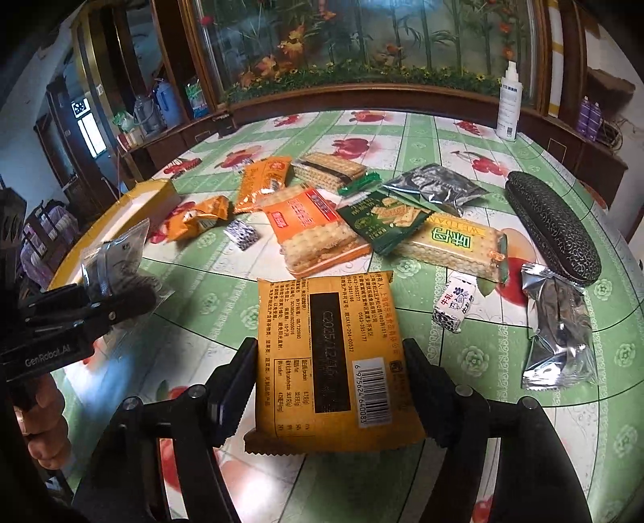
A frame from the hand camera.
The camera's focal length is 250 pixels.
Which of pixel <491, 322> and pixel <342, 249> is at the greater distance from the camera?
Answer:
Pixel <342, 249>
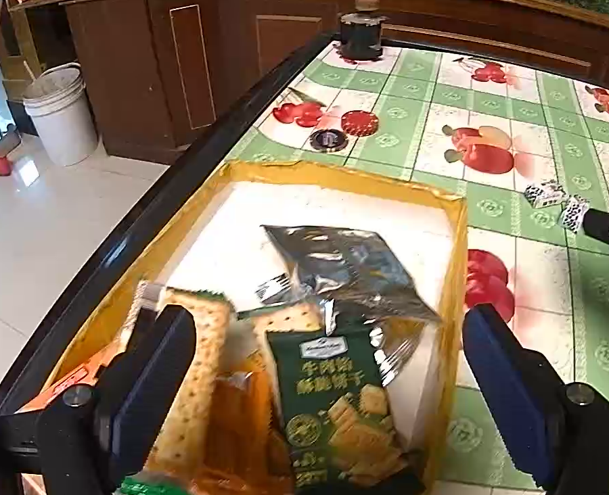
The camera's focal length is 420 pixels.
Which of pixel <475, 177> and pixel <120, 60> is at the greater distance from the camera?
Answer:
Pixel <120, 60>
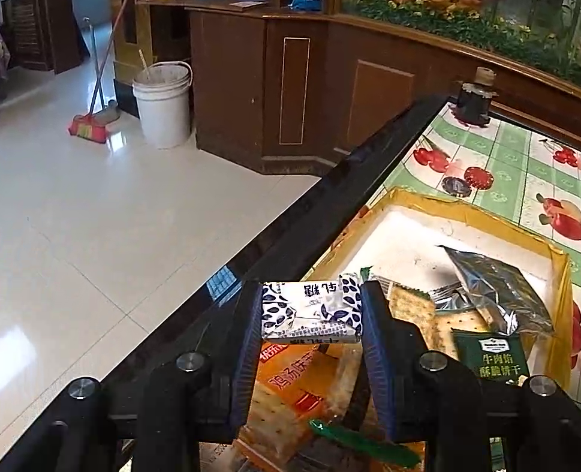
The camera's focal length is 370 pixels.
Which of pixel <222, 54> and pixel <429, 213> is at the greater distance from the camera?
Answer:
Pixel <222, 54>
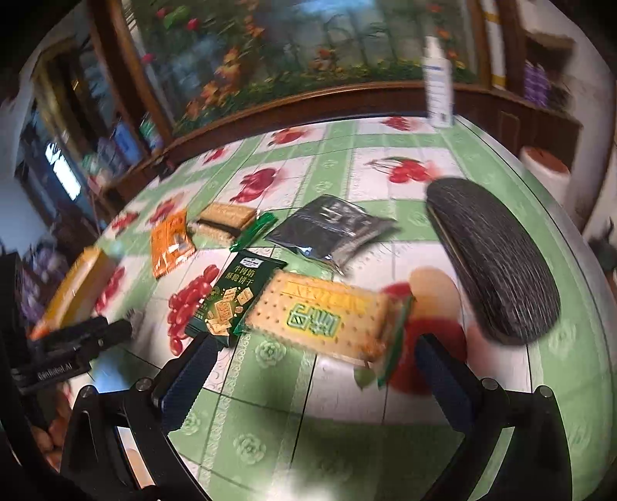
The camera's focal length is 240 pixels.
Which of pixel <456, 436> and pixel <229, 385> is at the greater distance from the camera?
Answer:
Pixel <229, 385>
